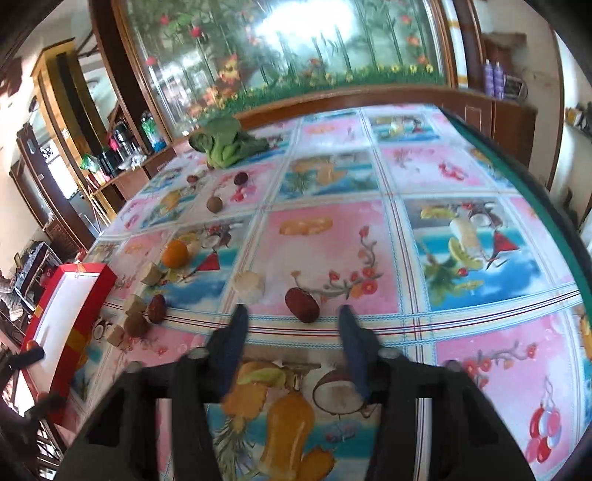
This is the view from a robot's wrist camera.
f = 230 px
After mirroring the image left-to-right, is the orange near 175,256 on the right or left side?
right
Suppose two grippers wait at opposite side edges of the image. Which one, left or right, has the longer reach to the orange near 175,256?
right
